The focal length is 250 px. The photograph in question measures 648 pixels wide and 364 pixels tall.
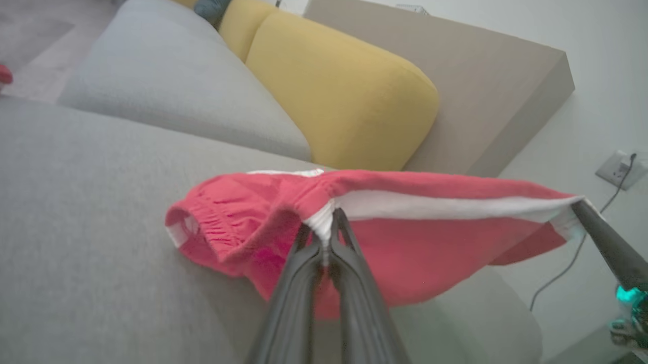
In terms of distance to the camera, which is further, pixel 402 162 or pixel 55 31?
pixel 55 31

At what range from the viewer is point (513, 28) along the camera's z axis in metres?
0.903

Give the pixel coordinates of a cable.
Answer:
[613, 197]

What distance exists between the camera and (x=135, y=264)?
17.7 cm

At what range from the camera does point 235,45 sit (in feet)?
5.144

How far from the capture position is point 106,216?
0.638 ft

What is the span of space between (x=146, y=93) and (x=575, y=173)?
113.9 centimetres

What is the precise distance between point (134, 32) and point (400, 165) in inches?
37.32

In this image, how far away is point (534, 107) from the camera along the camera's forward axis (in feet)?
2.255

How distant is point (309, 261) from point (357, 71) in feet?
2.481

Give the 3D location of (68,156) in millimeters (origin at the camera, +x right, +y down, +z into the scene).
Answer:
(-244, -35, 224)

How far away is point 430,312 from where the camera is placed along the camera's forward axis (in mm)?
314

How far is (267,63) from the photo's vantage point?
1.197 m

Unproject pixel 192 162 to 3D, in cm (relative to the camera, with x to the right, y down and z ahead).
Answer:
(-16.8, -3.9, 31.4)

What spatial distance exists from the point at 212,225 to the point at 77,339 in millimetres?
96

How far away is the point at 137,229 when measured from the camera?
199 millimetres

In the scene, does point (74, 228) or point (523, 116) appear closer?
point (74, 228)

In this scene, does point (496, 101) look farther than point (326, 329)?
Yes
